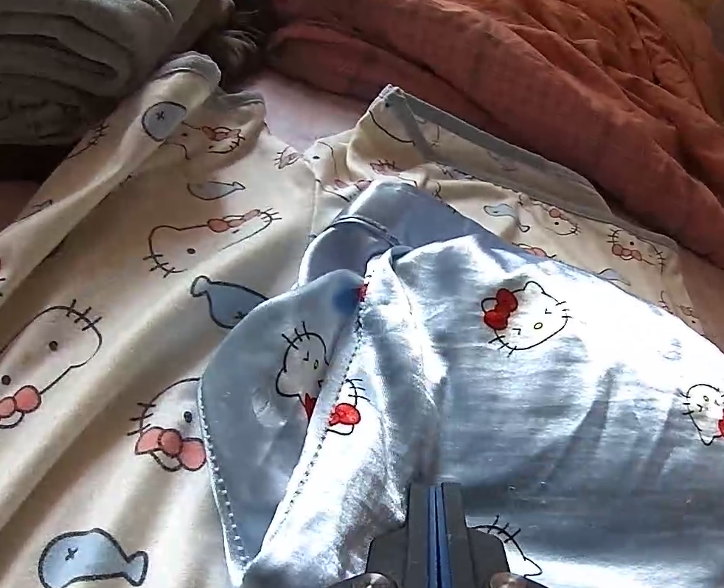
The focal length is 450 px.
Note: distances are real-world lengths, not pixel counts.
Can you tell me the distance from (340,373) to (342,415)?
0.014m

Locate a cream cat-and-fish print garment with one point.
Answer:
(18, 402)

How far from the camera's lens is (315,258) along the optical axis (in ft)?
0.509

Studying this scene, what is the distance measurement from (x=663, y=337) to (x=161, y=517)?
0.171 m

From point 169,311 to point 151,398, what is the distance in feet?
0.094

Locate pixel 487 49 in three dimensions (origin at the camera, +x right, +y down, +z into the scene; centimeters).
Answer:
(9.0, -19.7, 31.1)

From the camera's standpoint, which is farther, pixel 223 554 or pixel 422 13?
pixel 422 13

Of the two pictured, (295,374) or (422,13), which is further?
(422,13)

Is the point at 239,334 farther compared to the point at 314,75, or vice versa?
the point at 314,75

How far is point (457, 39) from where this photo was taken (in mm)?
314

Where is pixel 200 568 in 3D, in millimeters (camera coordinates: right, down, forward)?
(-40, 60, 85)

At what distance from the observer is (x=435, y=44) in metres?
0.322

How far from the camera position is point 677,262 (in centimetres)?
29.1

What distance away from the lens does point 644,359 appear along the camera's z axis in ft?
0.418

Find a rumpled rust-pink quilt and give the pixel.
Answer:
(571, 71)

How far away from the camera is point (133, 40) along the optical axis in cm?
15.2

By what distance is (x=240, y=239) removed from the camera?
0.166m

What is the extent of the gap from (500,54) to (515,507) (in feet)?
1.076

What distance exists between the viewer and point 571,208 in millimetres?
294
